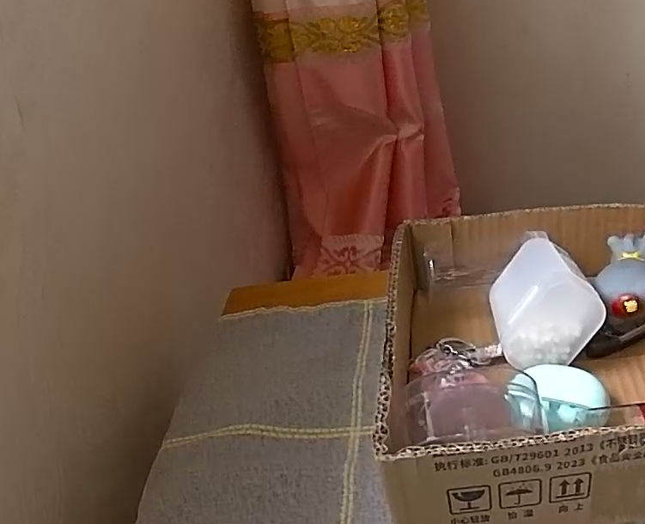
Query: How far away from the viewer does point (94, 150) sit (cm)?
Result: 47.8 cm, roughly.
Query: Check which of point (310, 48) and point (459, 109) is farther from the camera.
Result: Point (459, 109).
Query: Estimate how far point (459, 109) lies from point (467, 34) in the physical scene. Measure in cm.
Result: Somewhere around 14.1 cm.
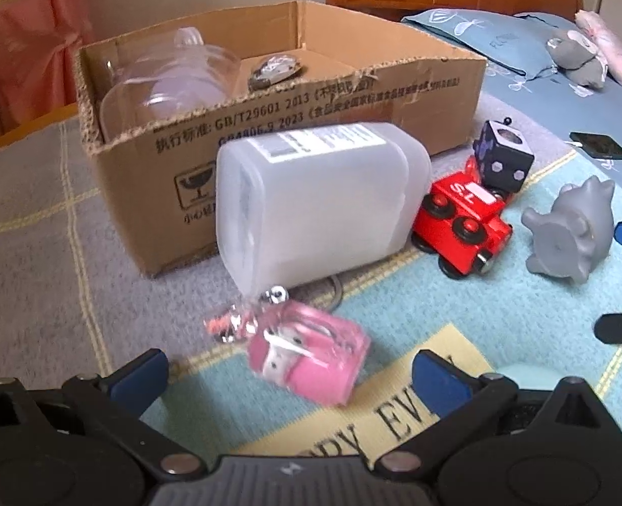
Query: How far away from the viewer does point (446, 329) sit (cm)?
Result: 16.6 cm, roughly.
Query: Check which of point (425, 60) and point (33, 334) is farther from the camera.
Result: Point (425, 60).
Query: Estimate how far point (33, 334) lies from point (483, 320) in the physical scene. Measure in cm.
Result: Somewhere around 22.4 cm.
